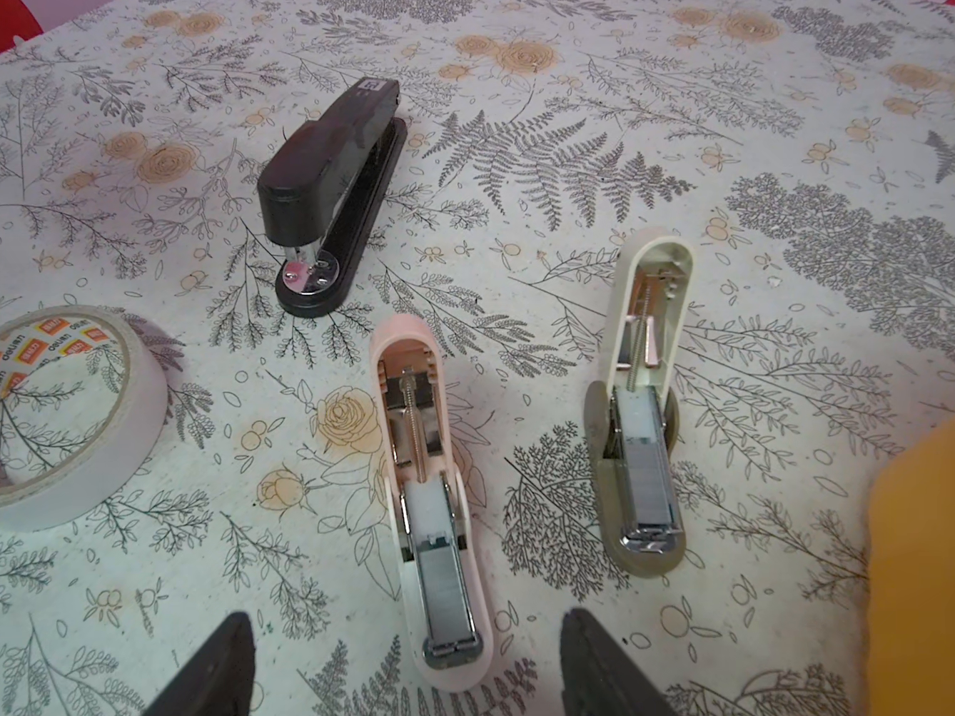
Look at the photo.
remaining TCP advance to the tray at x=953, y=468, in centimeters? 4.4cm forward.
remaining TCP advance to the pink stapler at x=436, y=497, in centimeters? 7.0cm forward.
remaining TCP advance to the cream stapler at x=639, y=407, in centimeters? 9.2cm forward.
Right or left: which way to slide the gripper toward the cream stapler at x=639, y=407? Right, I think.
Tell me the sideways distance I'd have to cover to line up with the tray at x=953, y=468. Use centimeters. 15.4cm to the right, more or less.
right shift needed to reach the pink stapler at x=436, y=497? yes
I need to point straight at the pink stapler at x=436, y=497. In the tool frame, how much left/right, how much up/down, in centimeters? You'd move 1.2cm to the right and 2.8cm down.
